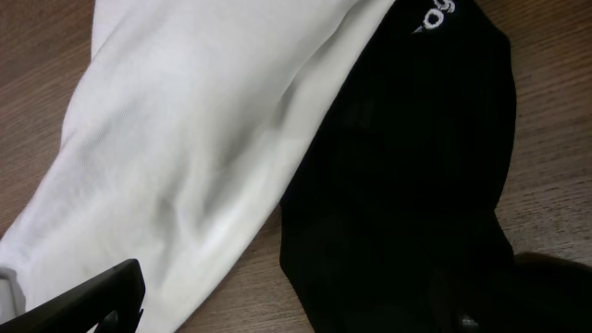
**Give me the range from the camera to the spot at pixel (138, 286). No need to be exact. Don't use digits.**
ninety-one millimetres

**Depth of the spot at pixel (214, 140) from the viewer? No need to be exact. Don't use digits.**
one hundred seventy-five millimetres

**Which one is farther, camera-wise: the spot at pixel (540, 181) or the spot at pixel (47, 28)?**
the spot at pixel (47, 28)

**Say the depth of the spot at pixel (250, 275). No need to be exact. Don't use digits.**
two hundred millimetres

